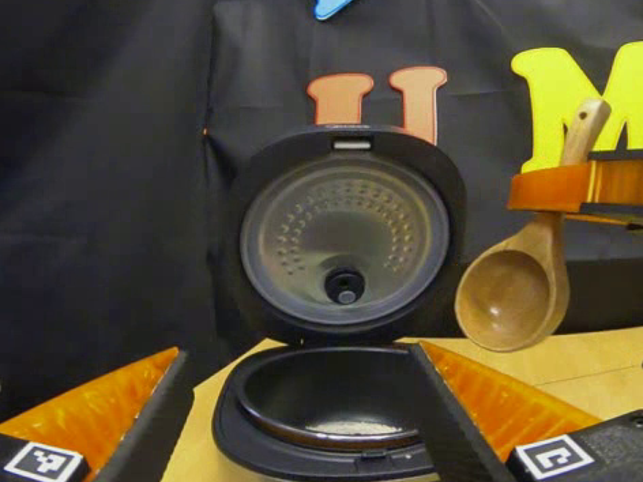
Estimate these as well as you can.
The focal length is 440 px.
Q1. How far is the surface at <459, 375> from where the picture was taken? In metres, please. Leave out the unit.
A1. 0.128

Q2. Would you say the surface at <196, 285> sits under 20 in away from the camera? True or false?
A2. false

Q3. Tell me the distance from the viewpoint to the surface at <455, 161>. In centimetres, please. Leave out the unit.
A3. 80.6

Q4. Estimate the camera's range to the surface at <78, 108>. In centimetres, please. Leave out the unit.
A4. 77.8

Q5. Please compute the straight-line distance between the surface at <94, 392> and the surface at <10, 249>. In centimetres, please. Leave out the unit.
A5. 83.6

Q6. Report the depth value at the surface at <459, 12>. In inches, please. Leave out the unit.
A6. 29.5

